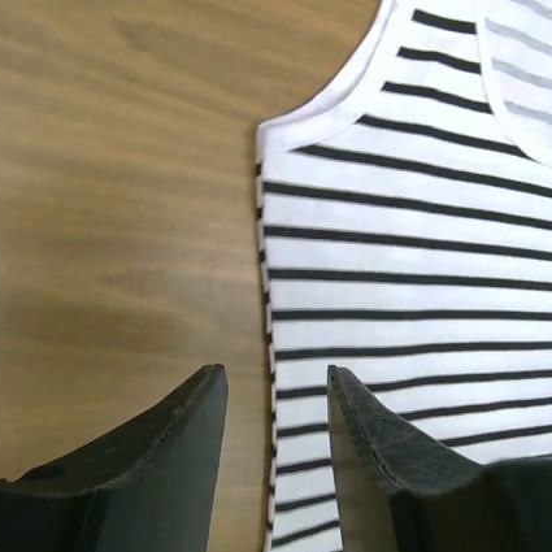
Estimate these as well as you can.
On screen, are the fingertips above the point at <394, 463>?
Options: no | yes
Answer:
yes
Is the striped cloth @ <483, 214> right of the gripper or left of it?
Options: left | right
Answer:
right
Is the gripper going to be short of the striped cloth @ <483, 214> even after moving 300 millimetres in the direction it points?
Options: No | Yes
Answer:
No
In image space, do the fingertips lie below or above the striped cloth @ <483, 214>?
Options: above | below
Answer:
below
